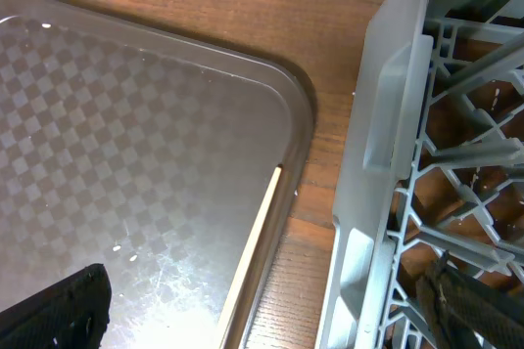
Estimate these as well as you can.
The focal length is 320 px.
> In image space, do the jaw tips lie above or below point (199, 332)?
In the frame, the jaw tips are above point (199, 332).
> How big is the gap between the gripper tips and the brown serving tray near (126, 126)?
About 8.0 inches straight-line.
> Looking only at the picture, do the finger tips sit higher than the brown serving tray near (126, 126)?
No.
